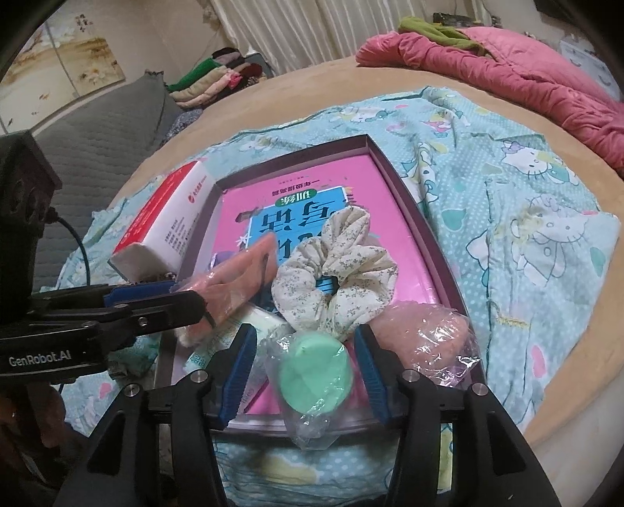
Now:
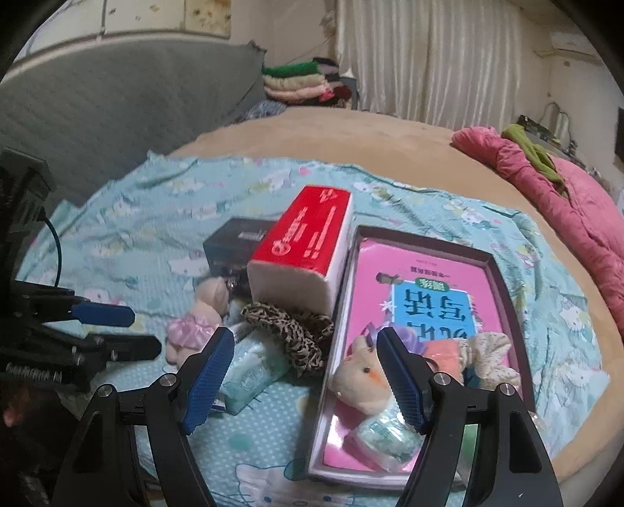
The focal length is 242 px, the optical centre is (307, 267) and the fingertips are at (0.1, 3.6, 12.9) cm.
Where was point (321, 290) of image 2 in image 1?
[148, 254]
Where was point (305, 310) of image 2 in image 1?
[156, 274]
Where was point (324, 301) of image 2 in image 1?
[157, 261]
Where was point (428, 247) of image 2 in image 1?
[291, 164]
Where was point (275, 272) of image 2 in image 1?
[123, 256]
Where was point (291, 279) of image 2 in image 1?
[132, 256]
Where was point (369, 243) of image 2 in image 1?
[229, 192]
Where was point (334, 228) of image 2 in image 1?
[165, 199]
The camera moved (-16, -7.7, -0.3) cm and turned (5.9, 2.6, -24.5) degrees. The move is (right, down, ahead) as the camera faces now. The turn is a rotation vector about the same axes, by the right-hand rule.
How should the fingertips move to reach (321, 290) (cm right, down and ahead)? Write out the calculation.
In image 1: (148, 254)
Lens distortion: too large to triangulate
Estimated depth ≈ 19.8 cm
Right of the camera = (x − centre x) × depth ÷ focal length = (321 − 307) × 19.8 ÷ 242 = 1.1 cm
Down from the camera = (y − centre y) × depth ÷ focal length = (290 − 267) × 19.8 ÷ 242 = 1.9 cm
Offset = (right, down, depth) − fingertips = (1.1, 1.9, 19.8) − (0.1, 3.6, 12.9) = (1.0, -1.7, 6.9) cm
Would the fingertips close on that exact spot? no
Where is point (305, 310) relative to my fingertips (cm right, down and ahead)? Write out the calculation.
In image 1: (156, 274)
Lens distortion: too large to triangulate
Estimated depth ≈ 21.6 cm
Right of the camera ≈ -0.2 cm
Down from the camera ≈ 4.0 cm
Offset = (right, down, depth) − fingertips = (-0.2, 4.0, 21.6) − (0.1, 3.6, 12.9) = (-0.3, 0.4, 8.7) cm
Would the fingertips close on that exact spot? no
